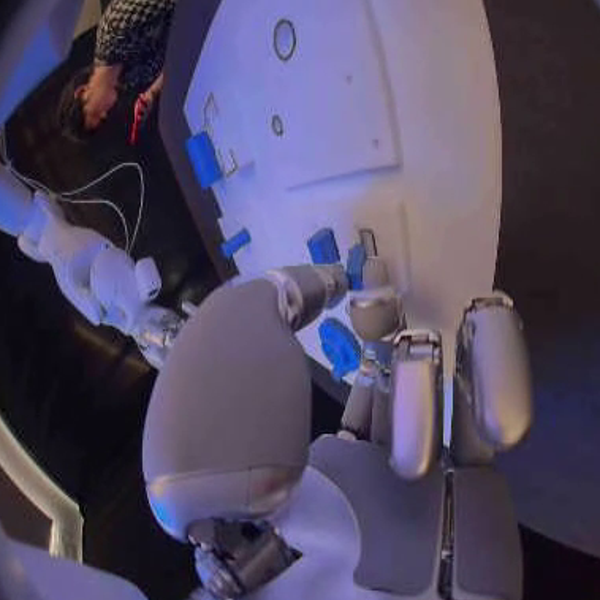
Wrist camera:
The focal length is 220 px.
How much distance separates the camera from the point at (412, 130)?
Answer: around 85 millimetres
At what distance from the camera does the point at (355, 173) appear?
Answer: around 123 millimetres
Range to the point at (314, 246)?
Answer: around 153 millimetres
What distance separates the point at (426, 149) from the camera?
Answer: around 84 millimetres
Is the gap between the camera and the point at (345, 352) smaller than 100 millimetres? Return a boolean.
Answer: false
